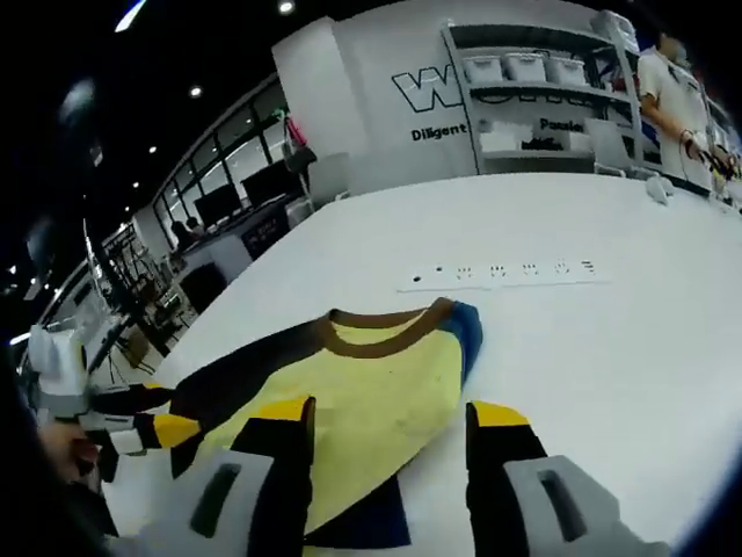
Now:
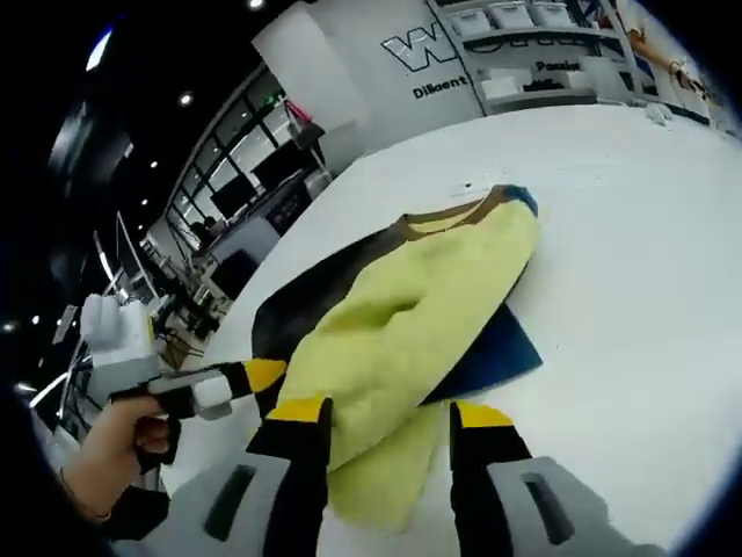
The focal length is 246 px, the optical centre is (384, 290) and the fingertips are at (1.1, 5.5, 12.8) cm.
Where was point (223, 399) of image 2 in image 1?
[135, 450]
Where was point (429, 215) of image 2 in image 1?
[360, 317]
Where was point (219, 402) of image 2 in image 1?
[133, 451]
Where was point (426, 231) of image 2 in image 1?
[348, 341]
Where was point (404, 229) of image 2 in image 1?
[326, 331]
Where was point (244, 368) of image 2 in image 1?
[154, 428]
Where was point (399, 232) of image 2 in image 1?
[320, 334]
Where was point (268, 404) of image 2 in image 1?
[184, 461]
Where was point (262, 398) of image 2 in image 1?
[177, 453]
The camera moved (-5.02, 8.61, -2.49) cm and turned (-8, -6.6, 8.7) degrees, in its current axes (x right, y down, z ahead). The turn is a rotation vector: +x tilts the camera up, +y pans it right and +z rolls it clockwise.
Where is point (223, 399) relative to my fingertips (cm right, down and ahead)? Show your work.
Same point in image 1: (135, 450)
Lens distortion: too large to triangulate
Depth ≈ 14.8 cm
Right of the camera ≈ -12.7 cm
Down from the camera ≈ 8.5 cm
Offset = (right, down, depth) - fingertips = (-12.7, 8.5, 14.8) - (1.1, 5.5, 12.8) = (-13.8, 3.0, 2.0) cm
If I closed now, would that point be between the fingertips? no
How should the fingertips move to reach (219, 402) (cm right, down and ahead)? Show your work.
Same point in image 1: (133, 451)
Lens distortion: too large to triangulate
Depth ≈ 14.5 cm
Right of the camera ≈ -12.9 cm
Down from the camera ≈ 8.7 cm
Offset = (right, down, depth) - fingertips = (-12.9, 8.7, 14.5) - (1.1, 5.5, 12.8) = (-14.0, 3.2, 1.7) cm
If I closed now, would that point be between the fingertips? no
